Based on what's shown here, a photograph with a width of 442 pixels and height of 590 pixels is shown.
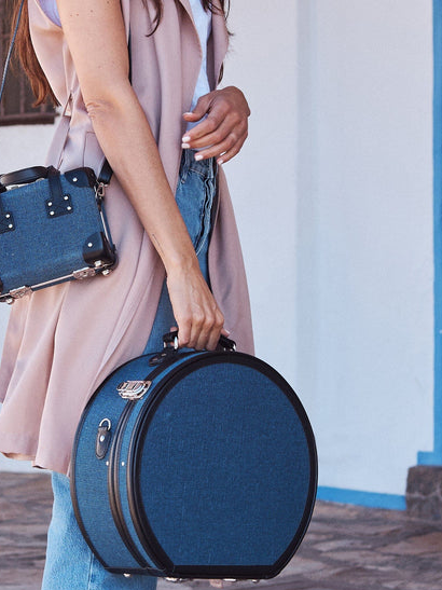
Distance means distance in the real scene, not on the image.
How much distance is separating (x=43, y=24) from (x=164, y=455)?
24.6 inches

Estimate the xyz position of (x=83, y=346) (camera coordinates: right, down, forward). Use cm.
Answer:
(-18, 7, 209)

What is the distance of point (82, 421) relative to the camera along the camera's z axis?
80.5 inches

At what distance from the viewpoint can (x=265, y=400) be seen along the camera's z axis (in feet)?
6.85

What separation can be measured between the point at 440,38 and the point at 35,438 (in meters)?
3.59

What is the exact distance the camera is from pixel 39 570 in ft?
15.2

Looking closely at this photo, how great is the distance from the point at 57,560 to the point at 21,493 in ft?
13.5

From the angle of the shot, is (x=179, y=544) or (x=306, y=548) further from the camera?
(x=306, y=548)

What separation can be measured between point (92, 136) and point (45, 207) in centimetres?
13

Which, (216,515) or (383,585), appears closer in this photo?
(216,515)

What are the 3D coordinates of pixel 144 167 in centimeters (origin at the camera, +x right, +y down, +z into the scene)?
(-10, -17, 205)

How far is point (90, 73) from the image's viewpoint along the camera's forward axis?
2.05 meters

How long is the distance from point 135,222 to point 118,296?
103mm

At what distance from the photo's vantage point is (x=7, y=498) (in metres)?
6.00

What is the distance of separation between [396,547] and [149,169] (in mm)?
3143

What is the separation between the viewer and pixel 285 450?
2.11 meters

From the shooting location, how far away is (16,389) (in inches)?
84.0

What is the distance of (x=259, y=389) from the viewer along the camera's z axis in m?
2.08

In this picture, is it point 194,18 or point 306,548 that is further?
point 306,548

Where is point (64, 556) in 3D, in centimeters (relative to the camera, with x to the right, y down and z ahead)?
(-21, 34, 208)

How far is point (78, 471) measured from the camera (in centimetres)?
203
